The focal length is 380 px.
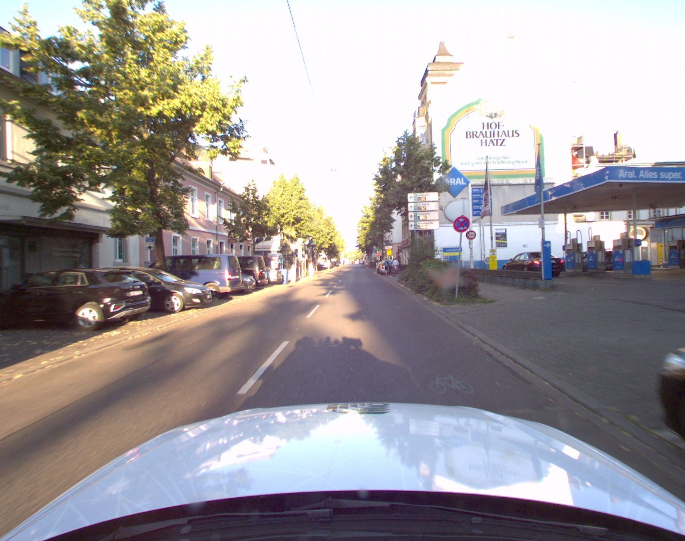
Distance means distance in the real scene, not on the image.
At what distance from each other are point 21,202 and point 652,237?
42230 millimetres

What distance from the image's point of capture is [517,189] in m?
34.7

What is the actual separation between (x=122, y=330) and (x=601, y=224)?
38803 mm

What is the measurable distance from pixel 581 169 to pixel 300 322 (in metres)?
41.3

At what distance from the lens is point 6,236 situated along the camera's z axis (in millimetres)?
14757

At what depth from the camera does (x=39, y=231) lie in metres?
15.0

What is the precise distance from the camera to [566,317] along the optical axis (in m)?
8.68

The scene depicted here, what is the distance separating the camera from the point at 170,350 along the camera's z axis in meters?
7.15

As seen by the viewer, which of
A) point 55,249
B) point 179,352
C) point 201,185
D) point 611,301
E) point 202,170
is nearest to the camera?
point 179,352

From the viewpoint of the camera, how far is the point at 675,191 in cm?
1786

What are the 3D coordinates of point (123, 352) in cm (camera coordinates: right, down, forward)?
(-395, 146, 712)

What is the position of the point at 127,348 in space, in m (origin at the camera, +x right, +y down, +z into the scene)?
(-4.13, 1.47, 7.56)

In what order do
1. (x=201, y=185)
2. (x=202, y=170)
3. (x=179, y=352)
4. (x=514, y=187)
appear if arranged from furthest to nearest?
(x=514, y=187)
(x=201, y=185)
(x=202, y=170)
(x=179, y=352)

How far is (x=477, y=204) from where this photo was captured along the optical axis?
24.5m

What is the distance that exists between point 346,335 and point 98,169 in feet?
37.8

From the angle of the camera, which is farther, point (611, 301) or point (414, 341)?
point (611, 301)

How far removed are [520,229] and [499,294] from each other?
23.7m

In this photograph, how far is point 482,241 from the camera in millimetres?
34853

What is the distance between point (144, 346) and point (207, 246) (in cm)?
2592

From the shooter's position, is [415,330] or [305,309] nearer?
[415,330]

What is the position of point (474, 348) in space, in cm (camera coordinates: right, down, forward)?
(227, 131, 654)

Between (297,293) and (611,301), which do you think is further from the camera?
(297,293)

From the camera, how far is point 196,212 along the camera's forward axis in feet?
99.5
